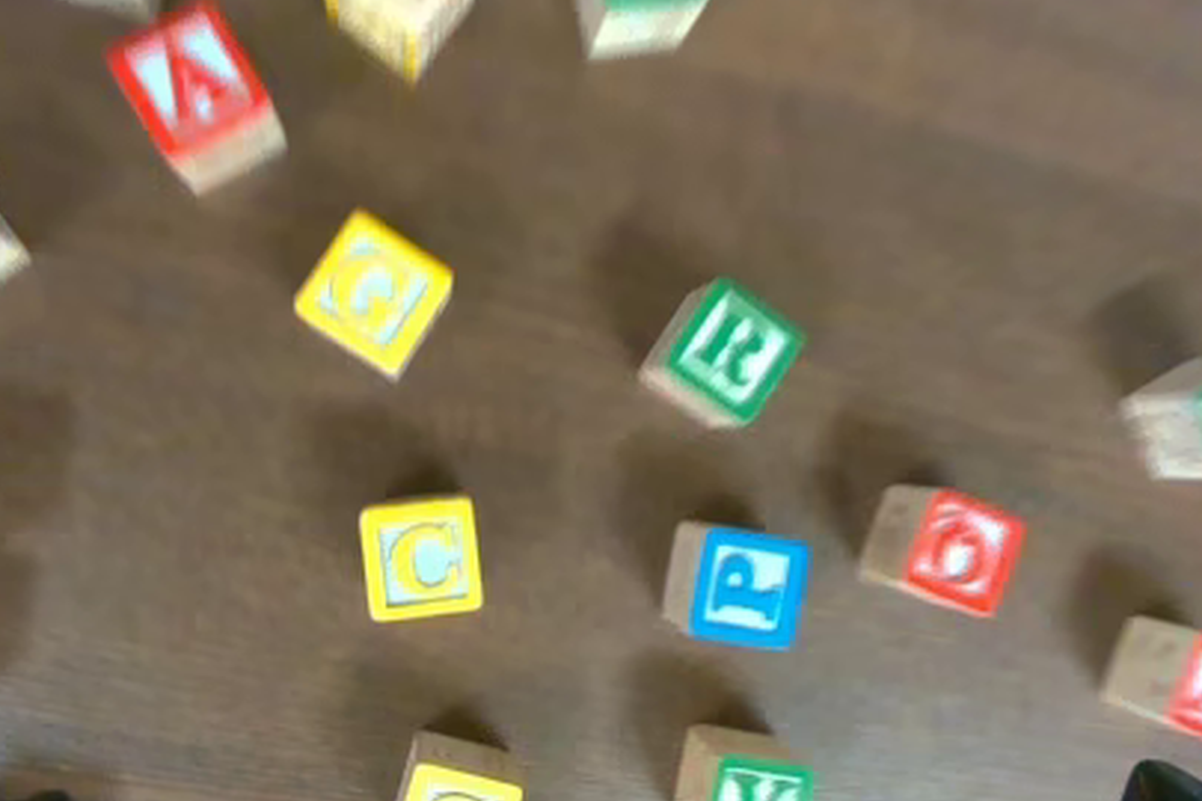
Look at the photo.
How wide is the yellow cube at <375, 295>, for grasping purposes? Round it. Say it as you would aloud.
three centimetres
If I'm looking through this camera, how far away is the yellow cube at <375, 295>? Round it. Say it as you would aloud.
twenty-five centimetres
